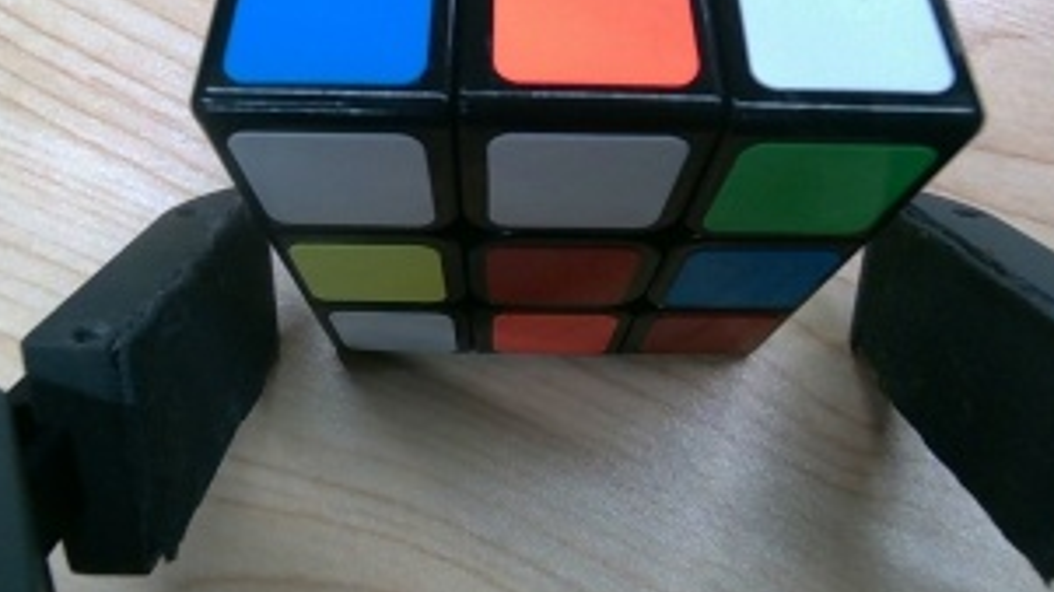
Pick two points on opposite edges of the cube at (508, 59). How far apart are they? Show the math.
Actual span: about 5.0 cm
Opposite edges: (204, 59), (961, 59)
Span in pixels = 961 - 204 = 757 px
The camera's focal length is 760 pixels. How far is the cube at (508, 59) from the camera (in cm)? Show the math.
Depth = focal length * actual span / span in pixels = 760 * 5.0 / 757 = 5.0 cm
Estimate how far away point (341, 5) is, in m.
0.052
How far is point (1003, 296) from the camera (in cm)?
6.7
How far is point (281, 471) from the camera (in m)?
0.095
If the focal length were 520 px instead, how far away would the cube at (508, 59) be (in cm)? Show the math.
Depth = focal length * actual span / span in pixels = 520 * 5.0 / 757 = 3.4 cm
